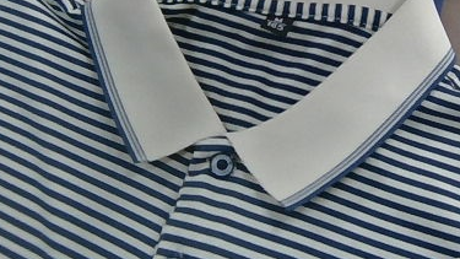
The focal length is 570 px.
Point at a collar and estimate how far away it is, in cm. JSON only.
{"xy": [302, 149], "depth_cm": 26.4}
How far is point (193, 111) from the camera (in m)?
0.276
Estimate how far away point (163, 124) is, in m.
0.271
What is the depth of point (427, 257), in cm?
24.7
